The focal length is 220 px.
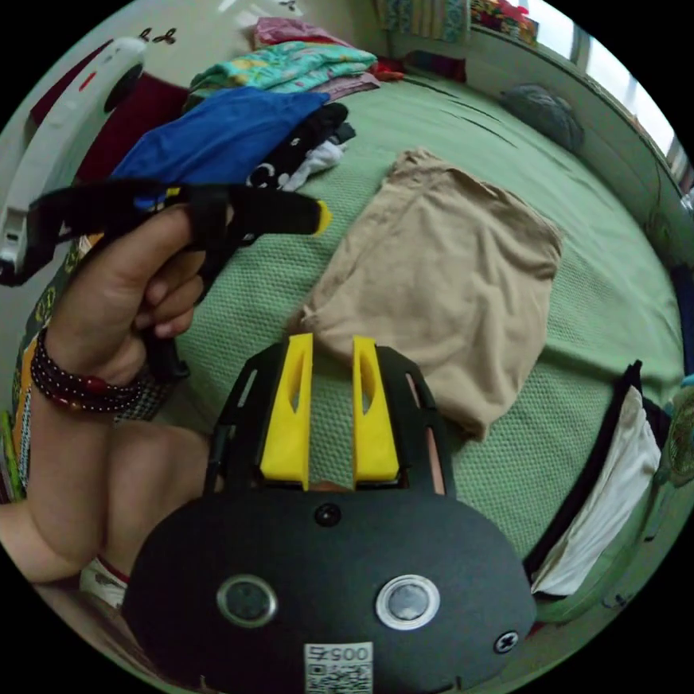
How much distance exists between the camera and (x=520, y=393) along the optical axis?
0.215m

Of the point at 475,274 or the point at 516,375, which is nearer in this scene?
the point at 516,375

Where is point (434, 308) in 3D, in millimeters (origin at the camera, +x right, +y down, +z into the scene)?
(98, -43, 238)

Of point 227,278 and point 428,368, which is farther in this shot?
point 227,278

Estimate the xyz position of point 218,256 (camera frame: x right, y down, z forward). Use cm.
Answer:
(-17.6, -12.5, 26.1)

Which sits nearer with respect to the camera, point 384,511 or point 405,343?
point 384,511

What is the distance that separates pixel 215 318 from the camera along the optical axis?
0.262 meters

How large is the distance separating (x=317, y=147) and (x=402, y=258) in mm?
236

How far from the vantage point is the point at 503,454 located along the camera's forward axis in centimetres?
20.2

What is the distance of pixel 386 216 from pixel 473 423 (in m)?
0.268

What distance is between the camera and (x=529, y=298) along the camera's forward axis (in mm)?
239

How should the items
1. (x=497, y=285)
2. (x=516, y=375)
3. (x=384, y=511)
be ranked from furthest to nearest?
(x=497, y=285)
(x=516, y=375)
(x=384, y=511)

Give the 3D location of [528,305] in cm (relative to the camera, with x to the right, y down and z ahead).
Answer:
(24.2, -5.5, 23.6)

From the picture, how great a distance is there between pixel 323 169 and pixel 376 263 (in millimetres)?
212

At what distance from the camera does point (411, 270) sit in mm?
252

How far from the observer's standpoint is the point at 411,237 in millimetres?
261

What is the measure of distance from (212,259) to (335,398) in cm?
24.7

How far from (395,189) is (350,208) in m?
0.073

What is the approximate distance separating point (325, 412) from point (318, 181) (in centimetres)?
33.9

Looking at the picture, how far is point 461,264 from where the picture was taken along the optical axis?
25.2 centimetres

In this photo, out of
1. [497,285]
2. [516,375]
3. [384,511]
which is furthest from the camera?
[497,285]

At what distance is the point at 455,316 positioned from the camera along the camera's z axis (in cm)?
23.4

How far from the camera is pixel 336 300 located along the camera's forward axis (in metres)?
0.244
